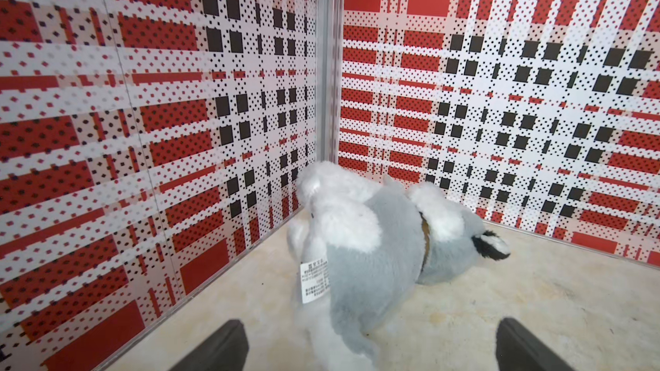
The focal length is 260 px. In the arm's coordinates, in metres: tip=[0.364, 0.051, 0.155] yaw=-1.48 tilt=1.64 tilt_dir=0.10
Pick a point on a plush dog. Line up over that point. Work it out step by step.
Plush dog: pixel (376, 245)
Where the gripper would land: below the picture
Offset right in the picture ≈ 0.012 m
Offset up in the picture ≈ 0.116 m
Picture right, in the arm's axes = (cos(yaw), sin(yaw)) = (cos(-1.48), sin(-1.48)) = (0.091, -0.996)
Picture up, in the arm's axes = (-sin(yaw), cos(yaw)) = (0.996, 0.091)
Move = offset right * picture right + offset up * picture up = 0.012 * (0.091, -0.996) + 0.116 * (0.996, 0.091) = (0.117, -0.001) m
Goal = tip + move = (0.364, 0.051) + (0.117, -0.001) = (0.481, 0.050) m
Length of the move = sqrt(0.117^2 + (-0.001)^2) = 0.117 m
Already lined up (within 0.02 m)? 0.117 >= 0.02, so no
